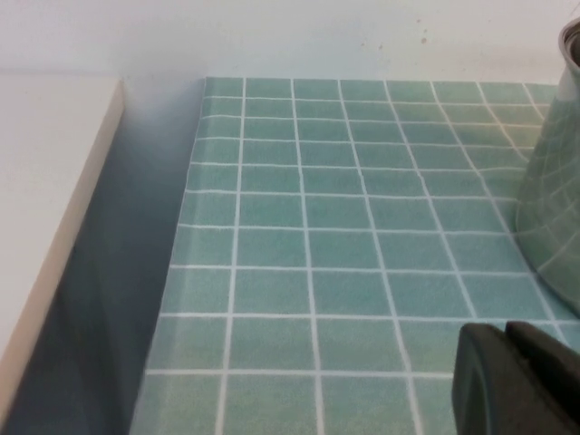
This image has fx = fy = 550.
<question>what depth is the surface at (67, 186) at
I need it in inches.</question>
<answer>17.0 in or so.</answer>
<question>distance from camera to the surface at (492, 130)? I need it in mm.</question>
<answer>Approximately 527 mm.</answer>
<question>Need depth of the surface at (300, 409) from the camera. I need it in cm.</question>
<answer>29.5 cm.</answer>
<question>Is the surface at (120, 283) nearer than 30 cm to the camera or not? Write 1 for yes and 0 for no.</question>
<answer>0</answer>
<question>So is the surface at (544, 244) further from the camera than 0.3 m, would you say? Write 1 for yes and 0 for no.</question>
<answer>1</answer>
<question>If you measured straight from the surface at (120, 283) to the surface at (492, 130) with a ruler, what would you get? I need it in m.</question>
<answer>~0.513 m</answer>
